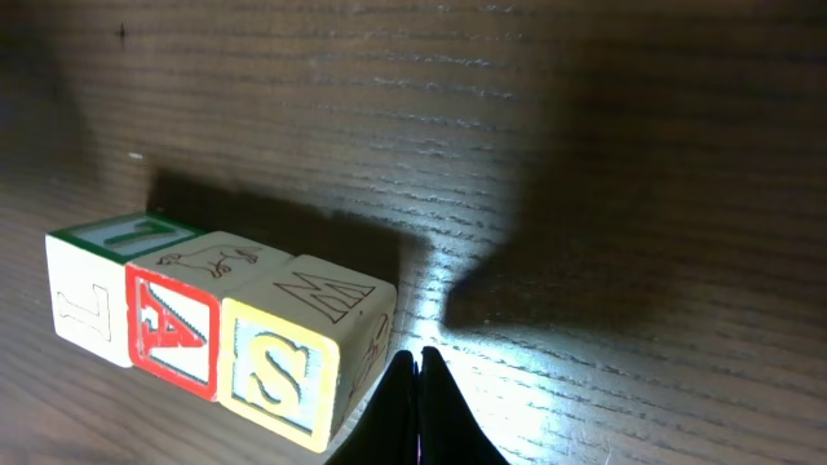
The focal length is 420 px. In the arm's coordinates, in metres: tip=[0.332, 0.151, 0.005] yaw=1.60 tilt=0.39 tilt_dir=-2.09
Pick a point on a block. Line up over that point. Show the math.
Block: at (308, 317)
Spot straight below the gripper: (430, 349)
Gap right in the image ~ -0.019 m
Gap up in the image ~ 0.018 m
Image right, in the arm's axes = (cos(yaw), sin(yaw)) = (cos(1.60), sin(1.60)) = (-0.029, 1.000)
Image up, in the arm's axes = (-sin(yaw), cos(yaw)) = (-1.000, -0.029)
Move = gap right * image right + gap up * image up = -0.019 * (-0.029, 1.000) + 0.018 * (-1.000, -0.029) = (-0.017, -0.020) m
New position = tip + move = (0.332, 0.151) + (-0.017, -0.020) = (0.315, 0.131) m
Length of the move = sqrt((-0.017)**2 + (-0.020)**2) = 0.026 m
Lined up already (within 0.02 m)? 0.026 >= 0.02, so no
